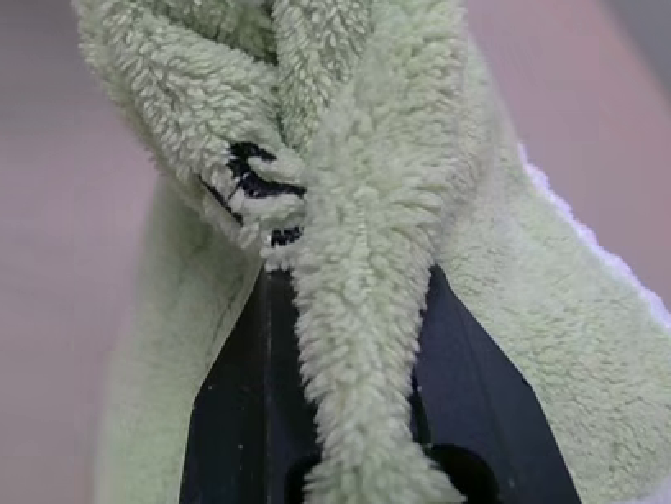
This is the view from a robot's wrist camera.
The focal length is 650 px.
Tell me how far into the scene point column 350, row 125 sits, measured from the camera.
Answer: 2.7 inches
Point column 616, row 435 — depth?
Answer: 4.3 inches
How far does the camera sit from point column 287, row 248?
Answer: 2.6 inches
Is point column 496, row 276 nearer the camera than point column 389, row 240, or is it the reverse?
Answer: point column 389, row 240
